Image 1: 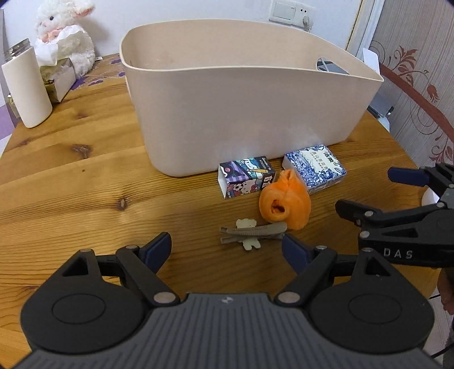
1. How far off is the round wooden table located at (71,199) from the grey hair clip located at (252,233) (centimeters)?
about 19 cm
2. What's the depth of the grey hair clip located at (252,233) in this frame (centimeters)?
about 17 cm
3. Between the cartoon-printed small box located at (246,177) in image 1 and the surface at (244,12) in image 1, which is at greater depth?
the surface at (244,12) in image 1
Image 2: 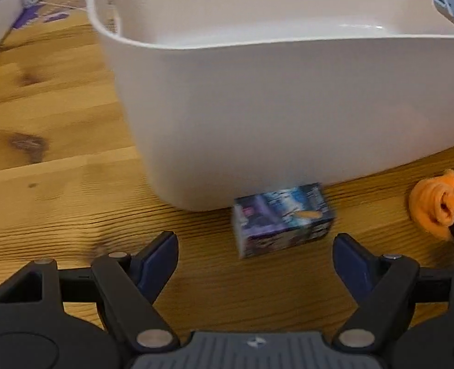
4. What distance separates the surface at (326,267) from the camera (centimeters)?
about 18 cm
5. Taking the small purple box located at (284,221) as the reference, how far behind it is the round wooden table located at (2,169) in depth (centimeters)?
about 4 cm
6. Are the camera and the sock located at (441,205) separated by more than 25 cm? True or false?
false
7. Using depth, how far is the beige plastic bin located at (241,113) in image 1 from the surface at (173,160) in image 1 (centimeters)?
about 7 cm
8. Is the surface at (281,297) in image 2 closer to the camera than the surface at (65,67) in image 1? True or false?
true
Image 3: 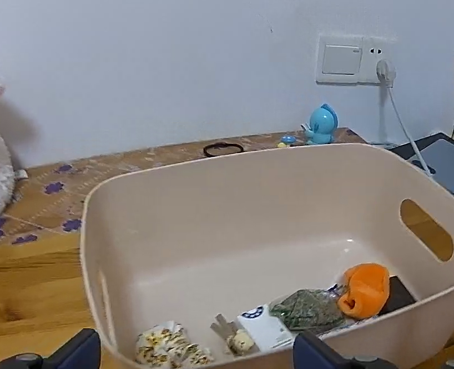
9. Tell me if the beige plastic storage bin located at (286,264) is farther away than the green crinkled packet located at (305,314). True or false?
true
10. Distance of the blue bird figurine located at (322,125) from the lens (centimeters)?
about 64 cm
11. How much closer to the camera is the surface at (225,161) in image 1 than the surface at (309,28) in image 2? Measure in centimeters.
11 cm
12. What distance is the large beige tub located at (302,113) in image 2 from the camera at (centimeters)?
about 13 cm
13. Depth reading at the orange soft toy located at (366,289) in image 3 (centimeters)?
about 33 cm
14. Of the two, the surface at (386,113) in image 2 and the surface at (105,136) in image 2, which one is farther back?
the surface at (105,136) in image 2
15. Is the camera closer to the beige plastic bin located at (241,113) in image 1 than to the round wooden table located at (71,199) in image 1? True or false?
true
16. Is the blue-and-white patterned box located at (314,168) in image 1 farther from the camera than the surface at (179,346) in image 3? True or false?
false
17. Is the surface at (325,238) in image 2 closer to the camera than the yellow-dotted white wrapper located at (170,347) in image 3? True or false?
true
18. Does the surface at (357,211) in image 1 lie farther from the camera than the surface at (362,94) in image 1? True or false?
false
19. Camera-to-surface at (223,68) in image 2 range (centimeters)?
about 10 cm
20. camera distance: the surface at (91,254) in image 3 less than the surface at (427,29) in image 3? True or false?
true
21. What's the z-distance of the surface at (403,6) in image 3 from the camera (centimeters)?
about 67 cm
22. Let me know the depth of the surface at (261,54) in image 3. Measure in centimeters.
about 64 cm
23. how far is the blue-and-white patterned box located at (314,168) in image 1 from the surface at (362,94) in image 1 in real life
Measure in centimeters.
about 10 cm
